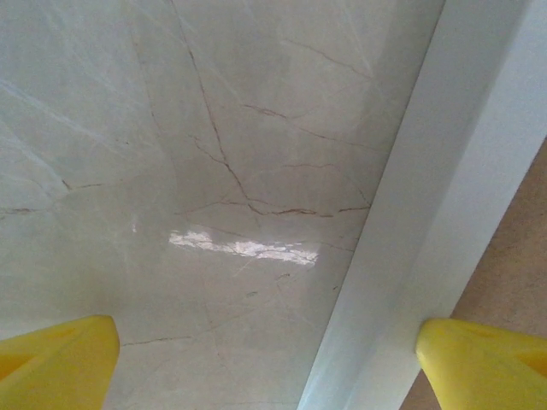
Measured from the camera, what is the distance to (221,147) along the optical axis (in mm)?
84

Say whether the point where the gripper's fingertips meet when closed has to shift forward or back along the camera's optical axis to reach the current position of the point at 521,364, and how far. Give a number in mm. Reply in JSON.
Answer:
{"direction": "back", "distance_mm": 30}

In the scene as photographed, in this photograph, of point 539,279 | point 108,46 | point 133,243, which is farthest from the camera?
point 539,279

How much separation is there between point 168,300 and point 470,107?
0.305ft

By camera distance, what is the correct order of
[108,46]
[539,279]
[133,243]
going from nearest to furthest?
[108,46]
[133,243]
[539,279]

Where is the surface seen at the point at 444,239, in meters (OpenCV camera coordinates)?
(0.042, 0.008, 0.079)

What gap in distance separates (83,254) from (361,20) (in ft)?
0.303

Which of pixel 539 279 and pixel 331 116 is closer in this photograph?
pixel 331 116

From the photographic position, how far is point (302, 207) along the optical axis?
0.095 m

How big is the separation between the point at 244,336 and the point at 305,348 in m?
0.024

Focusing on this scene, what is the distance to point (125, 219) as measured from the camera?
88 mm

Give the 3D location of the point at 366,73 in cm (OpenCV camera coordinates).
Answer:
(2.4, -3.3, 8.2)

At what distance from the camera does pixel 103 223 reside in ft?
0.288

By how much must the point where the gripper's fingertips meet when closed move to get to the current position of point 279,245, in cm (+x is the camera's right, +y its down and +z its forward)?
(0.3, -2.4, 0.7)

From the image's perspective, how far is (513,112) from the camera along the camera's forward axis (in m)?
0.068

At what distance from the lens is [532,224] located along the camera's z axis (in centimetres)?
10.9

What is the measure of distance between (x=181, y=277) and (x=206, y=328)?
0.071 feet

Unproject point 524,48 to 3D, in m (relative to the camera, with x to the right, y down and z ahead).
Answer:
(0.048, -0.030, 0.063)

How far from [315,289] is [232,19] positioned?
0.080 m

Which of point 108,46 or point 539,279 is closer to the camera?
point 108,46

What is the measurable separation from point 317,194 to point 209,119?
0.036 metres

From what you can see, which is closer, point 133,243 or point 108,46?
point 108,46

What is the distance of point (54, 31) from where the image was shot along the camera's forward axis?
0.068 m

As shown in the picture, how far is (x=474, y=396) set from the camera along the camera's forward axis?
0.238ft

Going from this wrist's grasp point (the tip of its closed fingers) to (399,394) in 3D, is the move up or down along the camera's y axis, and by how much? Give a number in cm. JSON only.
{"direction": "down", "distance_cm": 2.1}

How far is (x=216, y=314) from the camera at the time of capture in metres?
0.106

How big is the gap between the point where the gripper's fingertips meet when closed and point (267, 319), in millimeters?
18
